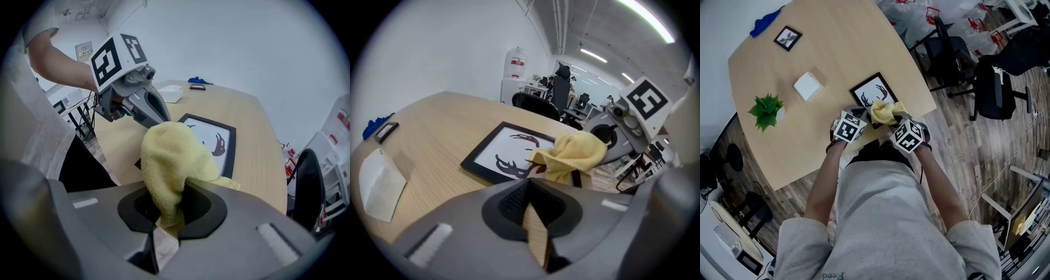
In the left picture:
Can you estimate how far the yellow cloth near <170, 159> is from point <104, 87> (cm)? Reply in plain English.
About 12.7 cm, straight-line.

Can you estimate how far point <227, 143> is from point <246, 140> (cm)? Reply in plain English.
About 7.0 cm, straight-line.

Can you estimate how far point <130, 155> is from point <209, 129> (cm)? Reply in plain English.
About 19.5 cm, straight-line.

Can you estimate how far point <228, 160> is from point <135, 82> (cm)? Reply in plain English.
About 20.4 cm, straight-line.

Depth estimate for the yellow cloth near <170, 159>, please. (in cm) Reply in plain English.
Somewhere near 7.5 cm.

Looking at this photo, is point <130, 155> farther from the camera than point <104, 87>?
Yes

